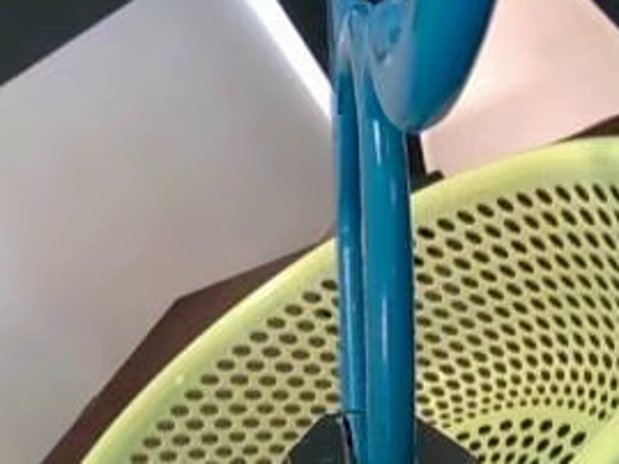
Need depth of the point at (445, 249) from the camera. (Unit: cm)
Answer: 44.7 centimeters.
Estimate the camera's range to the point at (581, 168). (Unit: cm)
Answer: 39.2 centimeters.
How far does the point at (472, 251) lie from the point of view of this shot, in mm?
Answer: 439 millimeters.
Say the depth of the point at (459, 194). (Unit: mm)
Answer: 442 millimeters.
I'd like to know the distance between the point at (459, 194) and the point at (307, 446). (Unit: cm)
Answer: 36.0 centimeters.
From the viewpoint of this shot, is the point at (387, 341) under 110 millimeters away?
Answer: Yes.
